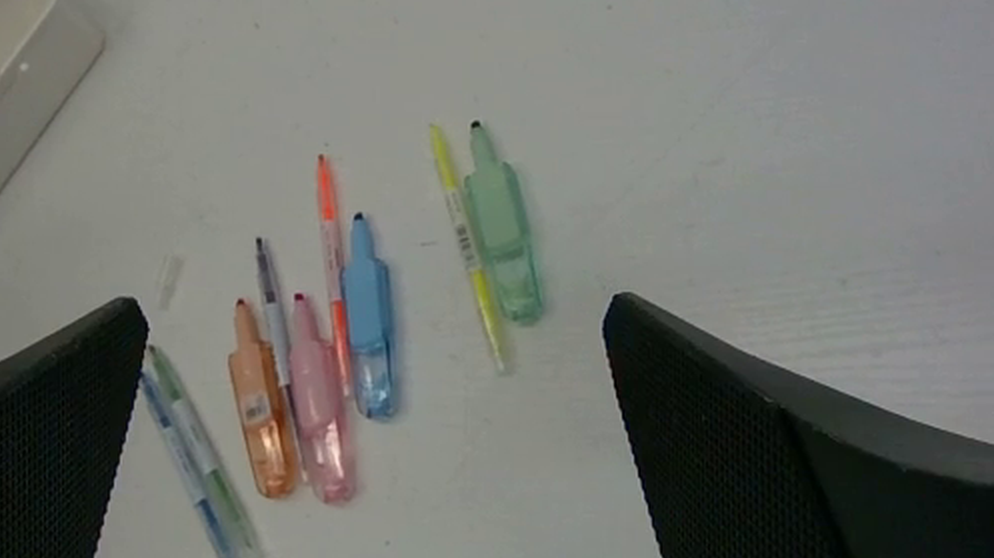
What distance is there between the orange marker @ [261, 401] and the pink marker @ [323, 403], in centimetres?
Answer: I'd say 3.8 cm.
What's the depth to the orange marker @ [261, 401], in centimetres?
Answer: I'd estimate 42.7 cm.
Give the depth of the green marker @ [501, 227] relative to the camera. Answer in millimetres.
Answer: The green marker @ [501, 227] sits about 403 mm away.
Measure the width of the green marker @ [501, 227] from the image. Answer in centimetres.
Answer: Best guess: 2.7 cm.
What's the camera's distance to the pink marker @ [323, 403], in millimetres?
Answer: That's 412 mm.
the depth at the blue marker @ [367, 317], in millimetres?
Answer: Looks like 416 mm.
